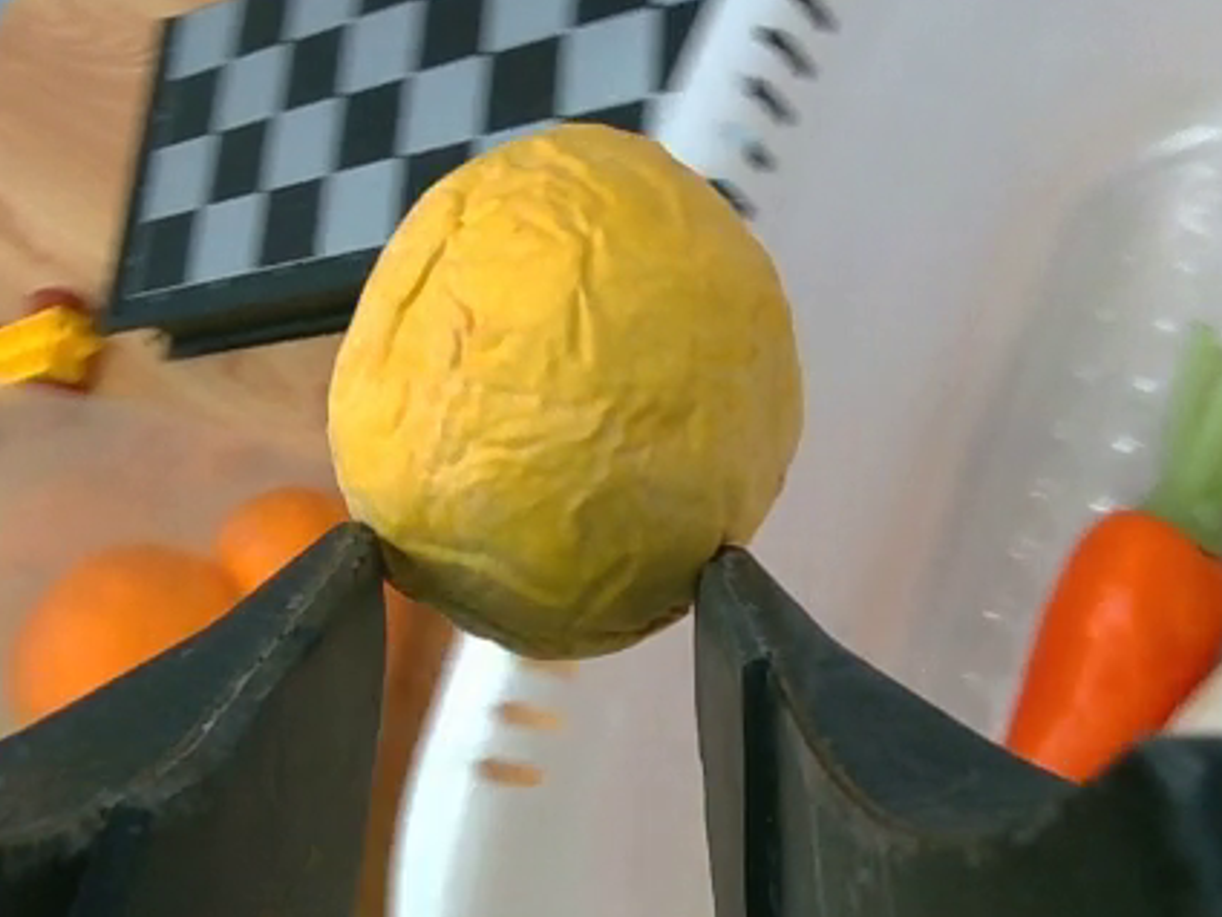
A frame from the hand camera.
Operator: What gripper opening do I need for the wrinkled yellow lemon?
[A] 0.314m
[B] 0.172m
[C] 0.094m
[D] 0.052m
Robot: [D]
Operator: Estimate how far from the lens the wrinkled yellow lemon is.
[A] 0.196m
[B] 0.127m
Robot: [B]
